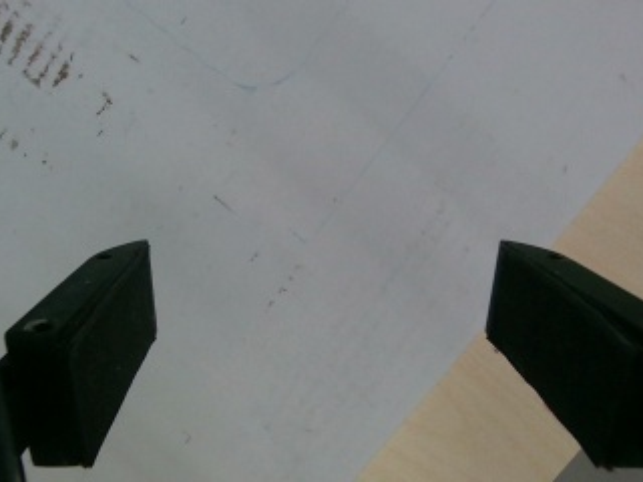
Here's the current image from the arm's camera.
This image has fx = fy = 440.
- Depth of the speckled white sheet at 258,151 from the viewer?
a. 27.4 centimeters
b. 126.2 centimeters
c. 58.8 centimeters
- a
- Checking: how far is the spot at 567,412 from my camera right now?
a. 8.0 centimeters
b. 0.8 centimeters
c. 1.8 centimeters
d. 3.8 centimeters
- a
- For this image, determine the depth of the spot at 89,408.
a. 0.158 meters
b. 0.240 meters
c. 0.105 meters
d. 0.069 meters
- d
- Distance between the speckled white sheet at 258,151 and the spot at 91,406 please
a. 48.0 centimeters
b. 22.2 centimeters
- b
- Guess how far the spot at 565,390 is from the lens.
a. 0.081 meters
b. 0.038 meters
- a
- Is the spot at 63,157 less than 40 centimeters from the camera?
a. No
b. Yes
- b
